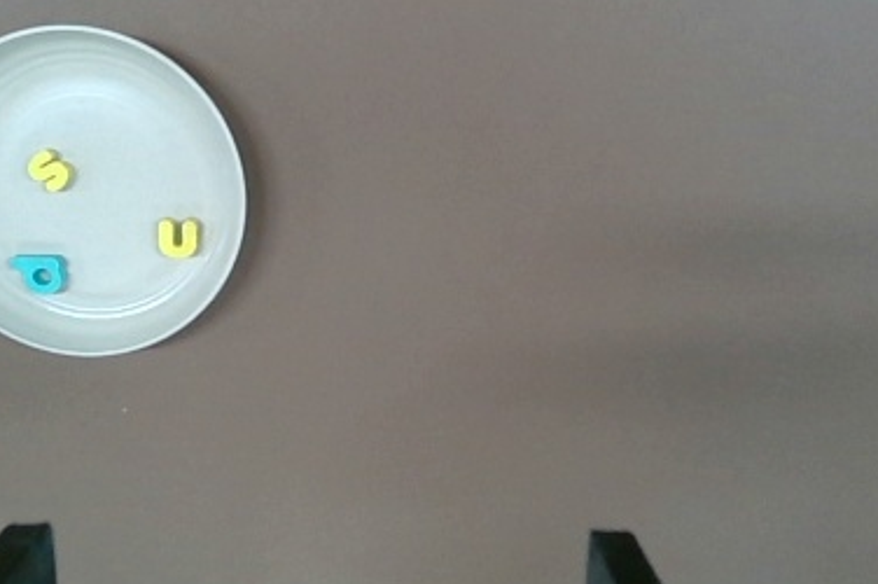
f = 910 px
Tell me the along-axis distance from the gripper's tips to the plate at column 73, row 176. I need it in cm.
Approximately 39.1 centimetres.

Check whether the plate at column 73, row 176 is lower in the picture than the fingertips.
No.

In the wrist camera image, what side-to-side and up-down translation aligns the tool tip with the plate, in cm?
17.6 centimetres left, 4.2 centimetres up.

